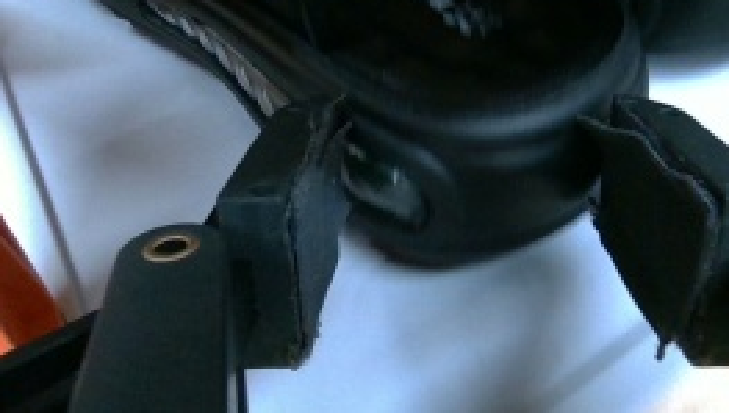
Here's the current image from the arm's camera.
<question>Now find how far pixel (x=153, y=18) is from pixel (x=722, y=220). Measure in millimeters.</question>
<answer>131 mm.</answer>
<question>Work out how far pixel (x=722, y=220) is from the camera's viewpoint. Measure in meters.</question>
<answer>0.066 m.</answer>
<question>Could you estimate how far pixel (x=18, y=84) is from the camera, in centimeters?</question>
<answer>15.2 cm.</answer>
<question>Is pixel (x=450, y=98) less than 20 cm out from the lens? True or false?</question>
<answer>True.</answer>
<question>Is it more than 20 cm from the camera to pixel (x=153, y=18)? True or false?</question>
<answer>False.</answer>
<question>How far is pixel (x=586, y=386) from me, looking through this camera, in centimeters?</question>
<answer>10.5 cm.</answer>
